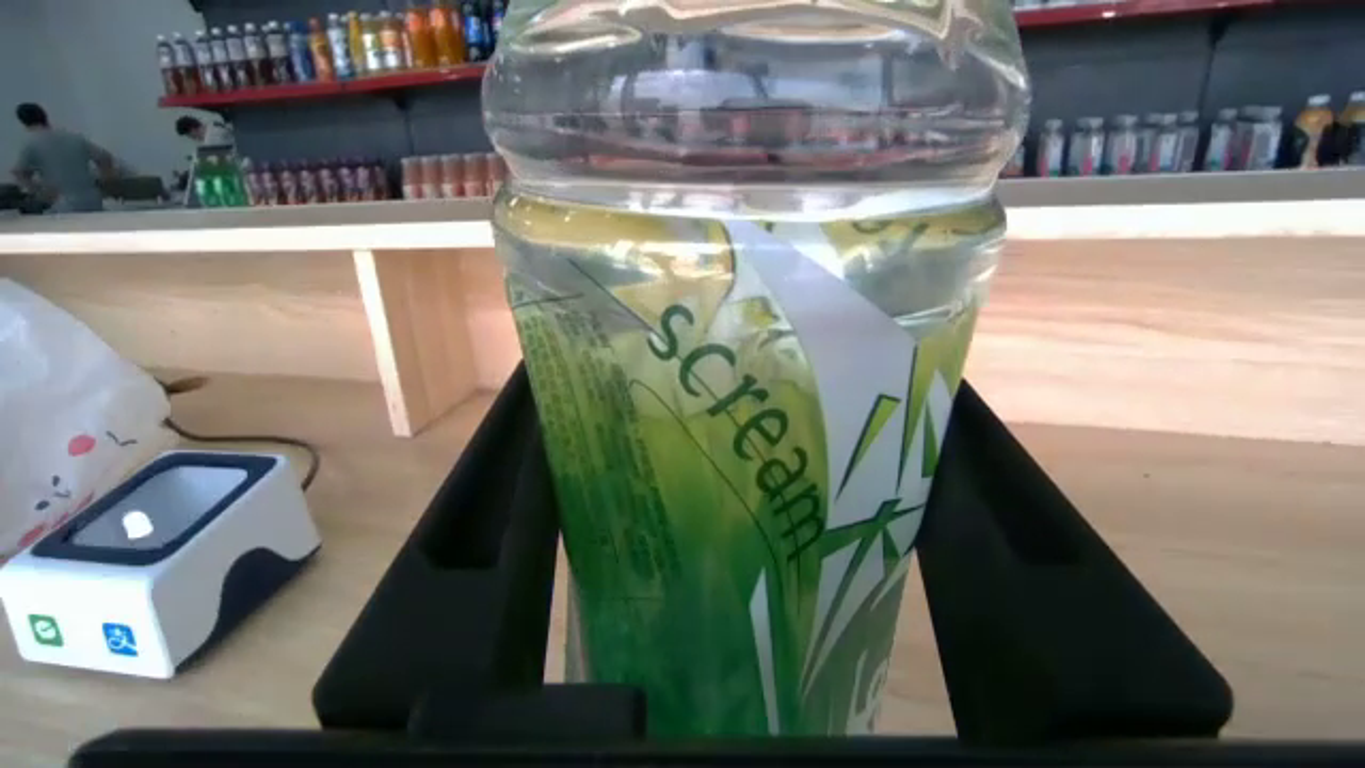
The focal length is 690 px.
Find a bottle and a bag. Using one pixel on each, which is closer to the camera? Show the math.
Bottle: pixel (747, 235), depth ≈ 7.2 cm
Bag: pixel (65, 427), depth ≈ 48.9 cm
Comparison: 7.2 < 48.9
Closer: bottle
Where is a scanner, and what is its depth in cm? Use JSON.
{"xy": [150, 551], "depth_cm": 33.6}
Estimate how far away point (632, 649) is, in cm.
9.4
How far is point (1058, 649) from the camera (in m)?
0.067
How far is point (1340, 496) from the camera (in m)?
0.421
